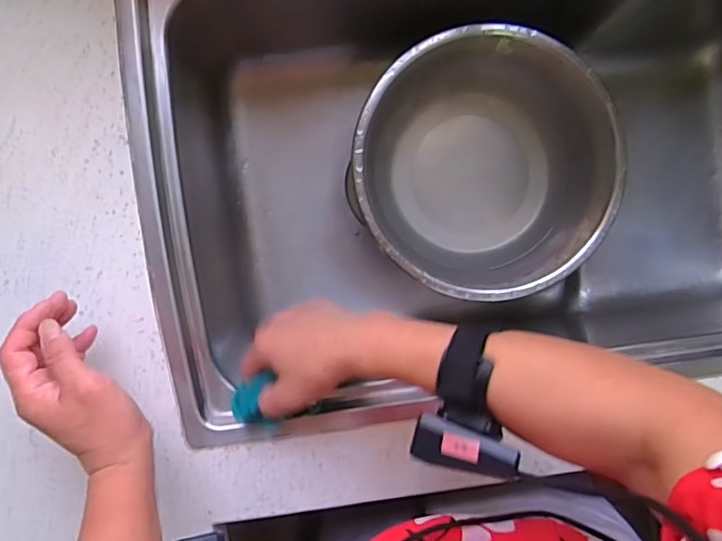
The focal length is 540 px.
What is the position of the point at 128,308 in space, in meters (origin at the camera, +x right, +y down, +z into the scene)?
(-0.205, 0.033, 0.480)

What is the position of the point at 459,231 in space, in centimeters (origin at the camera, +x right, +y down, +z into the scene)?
(12.4, -5.0, 68.2)

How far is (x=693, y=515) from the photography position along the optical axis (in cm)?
25.7

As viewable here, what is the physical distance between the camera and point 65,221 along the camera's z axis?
0.474 metres

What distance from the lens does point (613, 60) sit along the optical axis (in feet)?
2.254

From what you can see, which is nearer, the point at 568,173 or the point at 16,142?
the point at 16,142

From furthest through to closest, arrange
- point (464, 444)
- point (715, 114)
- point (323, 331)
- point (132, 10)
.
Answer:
point (715, 114)
point (132, 10)
point (323, 331)
point (464, 444)

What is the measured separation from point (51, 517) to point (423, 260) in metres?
0.451

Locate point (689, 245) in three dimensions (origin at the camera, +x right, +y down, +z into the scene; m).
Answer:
(0.410, -0.032, 0.675)

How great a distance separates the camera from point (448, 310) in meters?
0.727

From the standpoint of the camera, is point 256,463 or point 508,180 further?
point 508,180

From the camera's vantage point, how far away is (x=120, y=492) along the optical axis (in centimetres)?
36.9

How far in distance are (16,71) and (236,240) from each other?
0.919ft

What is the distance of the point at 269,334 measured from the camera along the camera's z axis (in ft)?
1.415

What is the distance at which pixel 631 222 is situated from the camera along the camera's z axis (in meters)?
0.668

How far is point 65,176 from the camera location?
471 millimetres

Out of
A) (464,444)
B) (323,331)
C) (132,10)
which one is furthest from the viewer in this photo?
(132,10)

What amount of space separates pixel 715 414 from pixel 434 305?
1.447 ft

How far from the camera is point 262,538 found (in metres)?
0.980

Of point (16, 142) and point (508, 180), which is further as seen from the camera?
point (508, 180)

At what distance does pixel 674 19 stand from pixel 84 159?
2.122ft

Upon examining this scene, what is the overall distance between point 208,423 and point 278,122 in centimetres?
37.6

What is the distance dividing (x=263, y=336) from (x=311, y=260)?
0.288 metres
